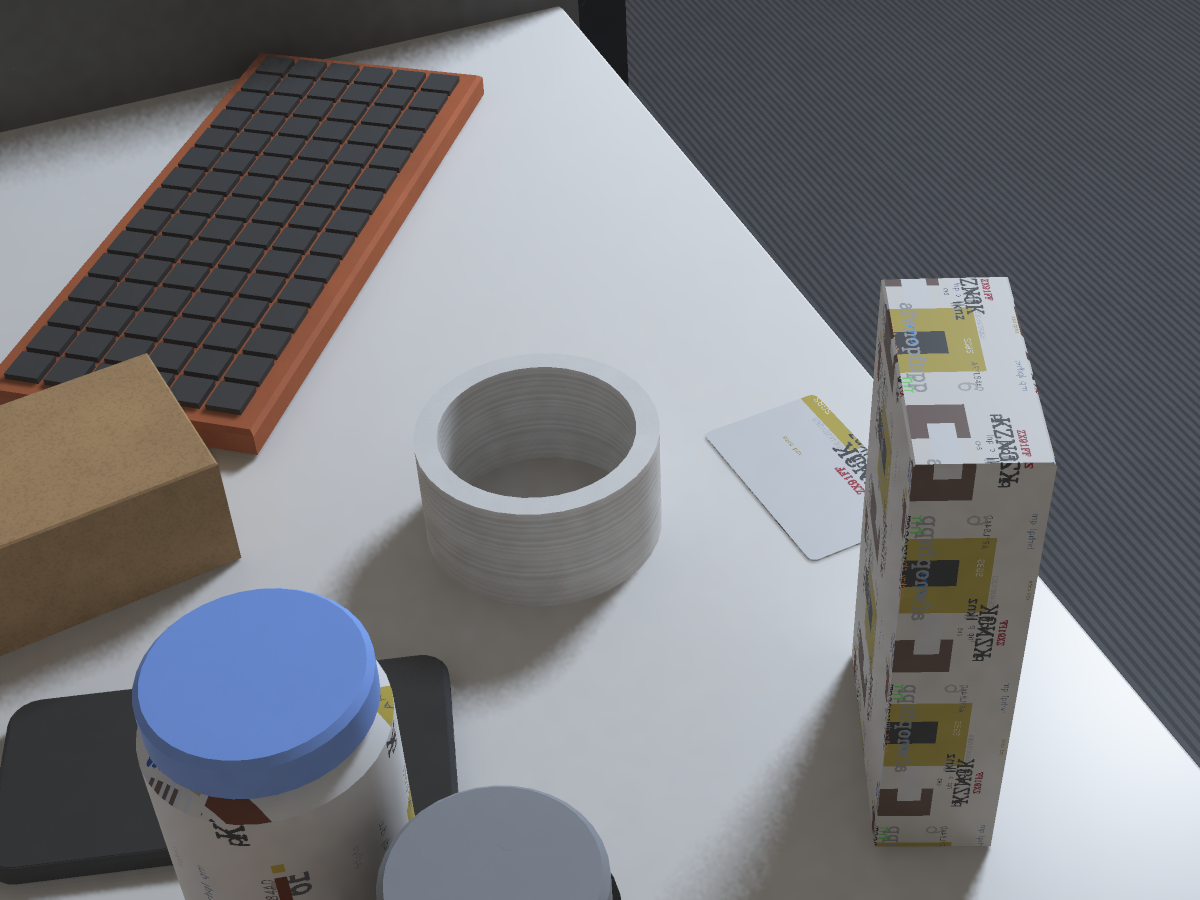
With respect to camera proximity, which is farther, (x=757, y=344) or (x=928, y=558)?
(x=757, y=344)

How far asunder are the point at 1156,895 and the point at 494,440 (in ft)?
1.003

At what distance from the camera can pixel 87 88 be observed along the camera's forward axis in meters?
0.947

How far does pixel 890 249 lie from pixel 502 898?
72.90 inches

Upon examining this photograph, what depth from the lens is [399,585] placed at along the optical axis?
26.61 inches

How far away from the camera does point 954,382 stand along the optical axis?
49.0cm

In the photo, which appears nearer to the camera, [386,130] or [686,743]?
[686,743]

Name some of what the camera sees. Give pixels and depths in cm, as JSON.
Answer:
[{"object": "keyboard", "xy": [253, 241], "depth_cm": 82.6}, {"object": "box", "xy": [946, 556], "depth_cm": 48.7}]

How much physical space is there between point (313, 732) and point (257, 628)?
4.2 cm

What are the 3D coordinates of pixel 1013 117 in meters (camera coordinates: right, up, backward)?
(0.574, 0.462, -2.442)

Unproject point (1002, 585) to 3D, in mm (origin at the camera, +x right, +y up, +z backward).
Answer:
(113, -38, -494)

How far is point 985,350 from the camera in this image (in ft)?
1.642

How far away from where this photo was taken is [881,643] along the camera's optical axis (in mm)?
545

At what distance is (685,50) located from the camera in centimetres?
262.2

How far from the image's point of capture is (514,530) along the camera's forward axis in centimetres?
63.9

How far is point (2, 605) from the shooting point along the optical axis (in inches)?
25.31

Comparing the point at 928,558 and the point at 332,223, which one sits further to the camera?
the point at 332,223

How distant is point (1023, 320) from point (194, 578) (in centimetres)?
157.5
